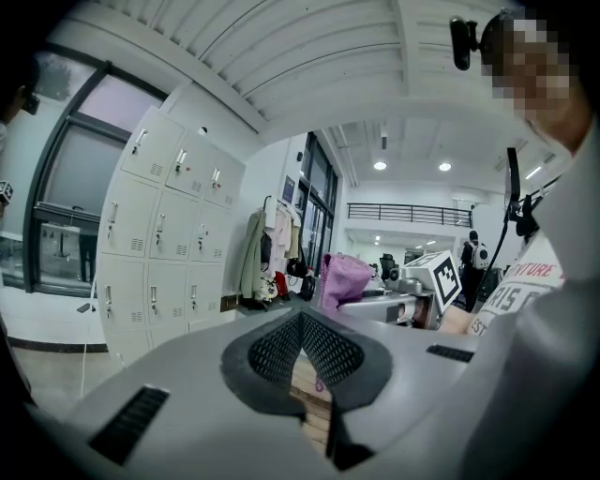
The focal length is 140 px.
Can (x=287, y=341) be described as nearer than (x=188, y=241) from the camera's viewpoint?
Yes

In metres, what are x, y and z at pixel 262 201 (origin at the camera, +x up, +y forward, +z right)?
(0.567, 2.047, -0.577)

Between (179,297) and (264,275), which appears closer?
(179,297)

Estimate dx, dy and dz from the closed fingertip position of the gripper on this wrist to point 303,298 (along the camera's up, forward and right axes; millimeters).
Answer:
(-1049, 2375, 27)

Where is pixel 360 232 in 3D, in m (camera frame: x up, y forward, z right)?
(0.322, 6.441, 2.810)

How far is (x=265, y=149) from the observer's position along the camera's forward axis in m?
1.958

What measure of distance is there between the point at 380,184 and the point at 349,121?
5799 mm

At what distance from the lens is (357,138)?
163.46 inches

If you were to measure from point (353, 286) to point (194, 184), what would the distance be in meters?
1.143

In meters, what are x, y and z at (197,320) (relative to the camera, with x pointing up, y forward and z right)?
(-0.657, 0.896, -0.837)

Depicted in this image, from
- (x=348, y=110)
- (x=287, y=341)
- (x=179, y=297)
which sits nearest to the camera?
(x=287, y=341)

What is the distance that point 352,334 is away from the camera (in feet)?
0.223

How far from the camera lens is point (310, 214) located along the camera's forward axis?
418.5cm

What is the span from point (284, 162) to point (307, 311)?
273.4 cm

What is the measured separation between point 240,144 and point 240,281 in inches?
68.17

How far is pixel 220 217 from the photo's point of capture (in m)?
1.063

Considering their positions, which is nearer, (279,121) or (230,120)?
(230,120)

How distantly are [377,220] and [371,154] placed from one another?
2.854 meters

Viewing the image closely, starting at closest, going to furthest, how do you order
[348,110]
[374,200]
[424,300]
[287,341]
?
[287,341] → [424,300] → [348,110] → [374,200]

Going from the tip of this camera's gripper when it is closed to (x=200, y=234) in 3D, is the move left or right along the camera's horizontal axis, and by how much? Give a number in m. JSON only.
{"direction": "left", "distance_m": 0.756}

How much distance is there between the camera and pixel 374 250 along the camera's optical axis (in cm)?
684.4

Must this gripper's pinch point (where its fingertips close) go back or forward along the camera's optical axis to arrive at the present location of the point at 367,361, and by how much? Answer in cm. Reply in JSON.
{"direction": "back", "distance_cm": 6.4}

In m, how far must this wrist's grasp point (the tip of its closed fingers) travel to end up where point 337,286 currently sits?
0.054

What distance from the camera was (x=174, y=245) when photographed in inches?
29.73

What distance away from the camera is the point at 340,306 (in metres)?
0.158

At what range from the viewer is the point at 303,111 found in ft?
4.595

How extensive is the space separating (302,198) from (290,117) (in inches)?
87.00
